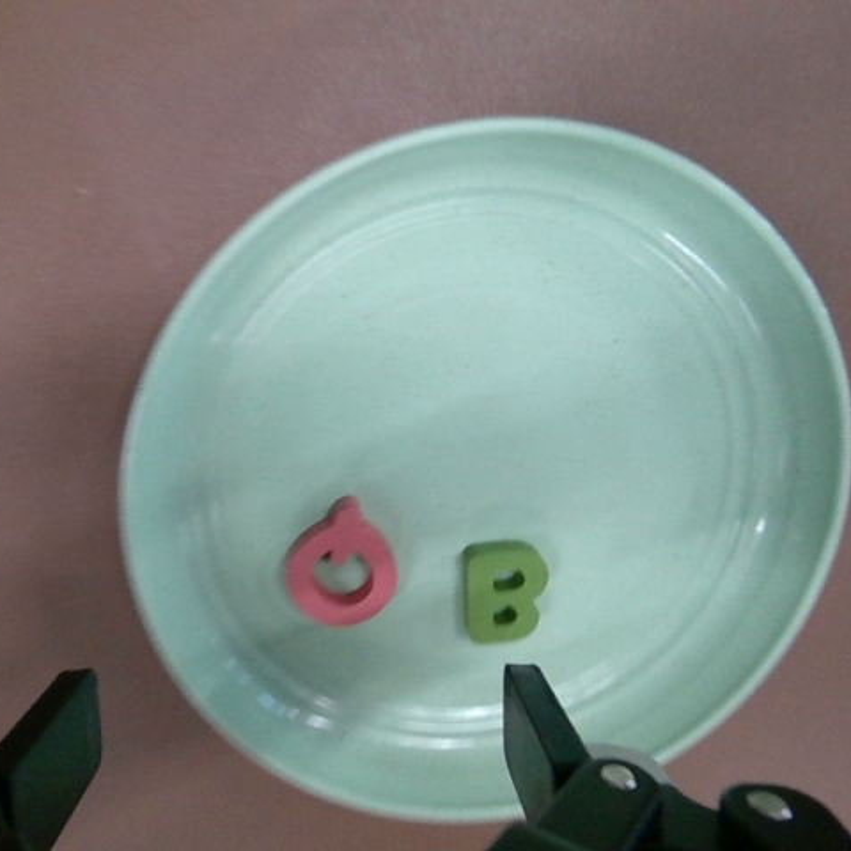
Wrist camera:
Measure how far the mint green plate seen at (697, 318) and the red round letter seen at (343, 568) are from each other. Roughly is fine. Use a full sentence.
Going straight from the mint green plate seen at (697, 318) to the red round letter seen at (343, 568) covers 13 centimetres.
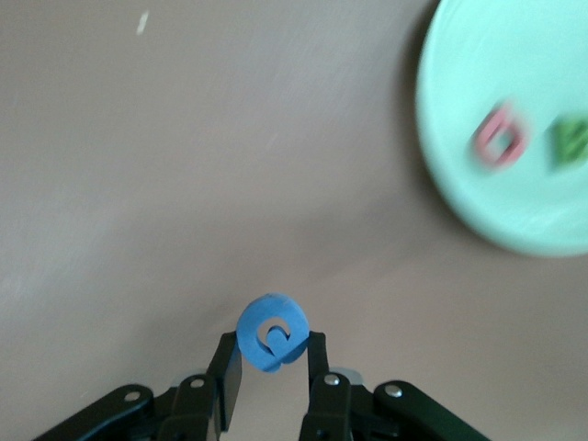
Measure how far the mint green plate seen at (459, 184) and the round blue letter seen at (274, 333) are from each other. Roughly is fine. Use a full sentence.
Going straight from the mint green plate seen at (459, 184) to the round blue letter seen at (274, 333) covers 14 centimetres.
